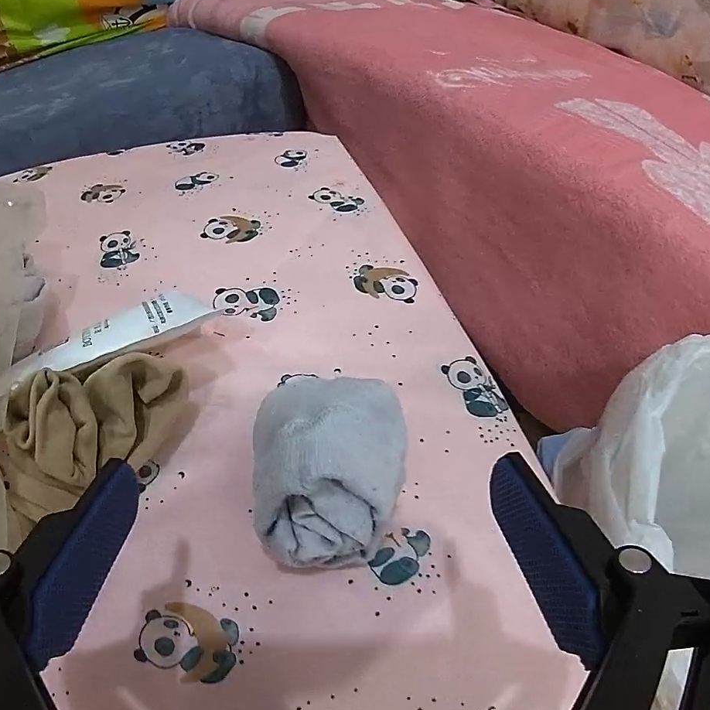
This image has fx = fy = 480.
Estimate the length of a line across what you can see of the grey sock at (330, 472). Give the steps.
Real size ≈ 4.8 cm
Endpoints: (254, 472), (404, 472)
Size in pixels = 404 - 254 = 150 px
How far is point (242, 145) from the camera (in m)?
0.379
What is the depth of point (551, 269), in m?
0.364
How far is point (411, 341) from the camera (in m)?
0.232
